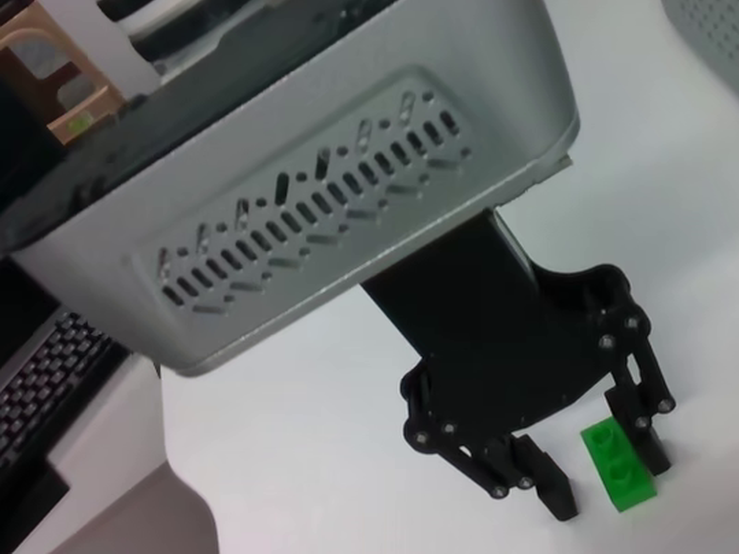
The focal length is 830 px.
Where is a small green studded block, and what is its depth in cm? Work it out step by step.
Location: (625, 477)
Edges: (600, 422), (638, 503)
Span in pixels = √((638 − 600)² + (503 − 422)²) = 89 px
Real span ≈ 3.1 cm
Distance from the camera = focal length × real span ÷ span in pixels = 830 × 3.1 ÷ 89 = 28.9 cm
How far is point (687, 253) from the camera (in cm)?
35.8
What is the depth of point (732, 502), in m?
0.285
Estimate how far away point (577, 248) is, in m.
0.387
